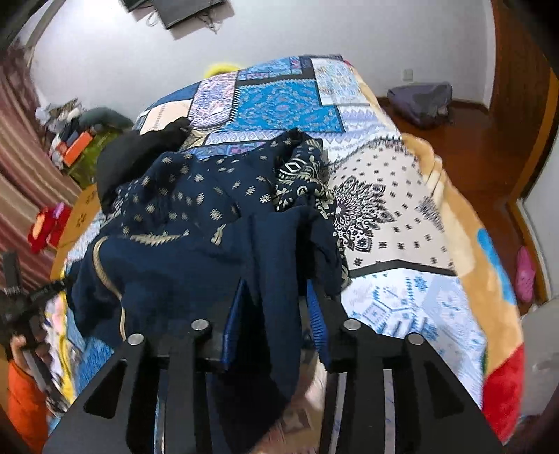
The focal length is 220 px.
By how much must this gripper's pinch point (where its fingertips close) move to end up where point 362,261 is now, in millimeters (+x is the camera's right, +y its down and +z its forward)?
(64, -14, 18)

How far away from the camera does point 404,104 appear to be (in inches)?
36.39

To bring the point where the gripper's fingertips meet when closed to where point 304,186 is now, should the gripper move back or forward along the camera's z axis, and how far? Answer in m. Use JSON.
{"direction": "forward", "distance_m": 0.067}

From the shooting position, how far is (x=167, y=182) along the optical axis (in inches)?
9.00

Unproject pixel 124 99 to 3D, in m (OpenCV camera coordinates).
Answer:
(-1.135, -1.011, 1.116)

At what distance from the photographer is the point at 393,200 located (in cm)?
17.7

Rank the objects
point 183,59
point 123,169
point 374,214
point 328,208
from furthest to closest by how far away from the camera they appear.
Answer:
point 183,59 > point 123,169 > point 328,208 > point 374,214

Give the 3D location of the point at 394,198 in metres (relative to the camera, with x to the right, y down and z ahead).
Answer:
(0.115, -0.031, 0.179)

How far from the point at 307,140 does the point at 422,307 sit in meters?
0.27

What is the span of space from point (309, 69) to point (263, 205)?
0.55 metres

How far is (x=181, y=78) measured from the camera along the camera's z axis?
108.2 cm

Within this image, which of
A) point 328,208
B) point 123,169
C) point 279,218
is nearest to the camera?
point 279,218

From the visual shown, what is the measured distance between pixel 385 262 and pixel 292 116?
39.5 cm

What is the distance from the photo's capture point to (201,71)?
1058 mm

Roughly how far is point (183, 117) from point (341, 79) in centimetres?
43.5

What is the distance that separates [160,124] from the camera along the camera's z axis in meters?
0.54

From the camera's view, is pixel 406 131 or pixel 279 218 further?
pixel 406 131

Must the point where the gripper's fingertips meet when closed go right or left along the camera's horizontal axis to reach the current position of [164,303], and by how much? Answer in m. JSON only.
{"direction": "left", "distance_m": 0.078}

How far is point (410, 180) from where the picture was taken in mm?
194

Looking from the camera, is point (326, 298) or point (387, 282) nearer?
point (326, 298)

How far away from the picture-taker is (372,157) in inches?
9.09

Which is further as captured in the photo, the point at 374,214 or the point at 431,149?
the point at 431,149

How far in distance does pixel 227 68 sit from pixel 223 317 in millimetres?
1475

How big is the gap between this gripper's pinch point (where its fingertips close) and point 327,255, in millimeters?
39

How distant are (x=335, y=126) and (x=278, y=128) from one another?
0.379 ft

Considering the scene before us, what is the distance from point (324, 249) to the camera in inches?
5.09

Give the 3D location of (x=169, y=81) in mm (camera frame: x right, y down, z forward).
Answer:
(-709, -1025, 1083)
